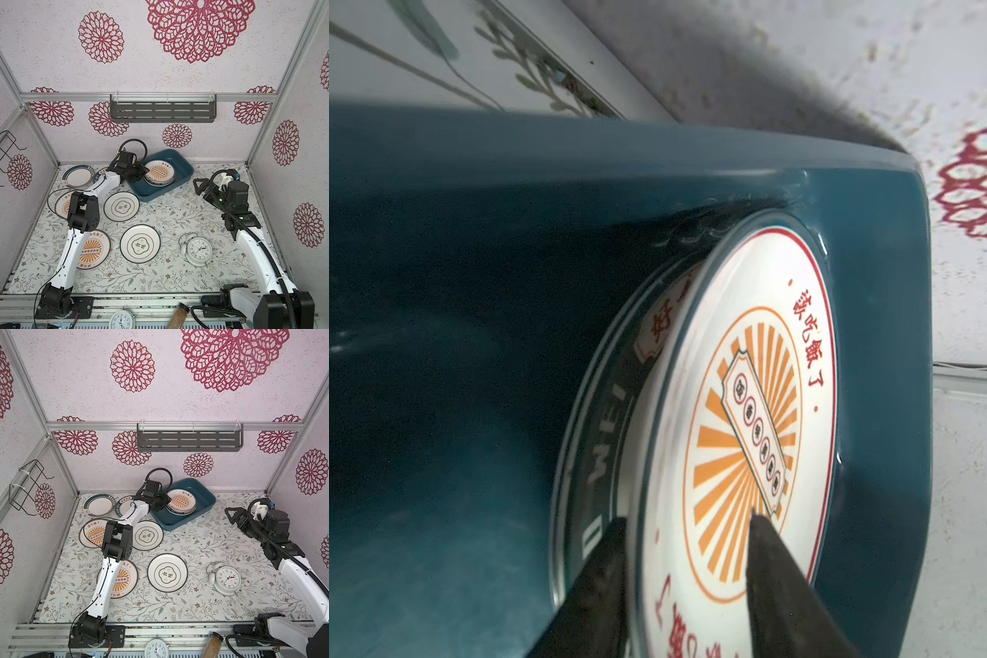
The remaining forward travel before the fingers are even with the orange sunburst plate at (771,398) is 70 mm.
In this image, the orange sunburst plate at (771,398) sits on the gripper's right.
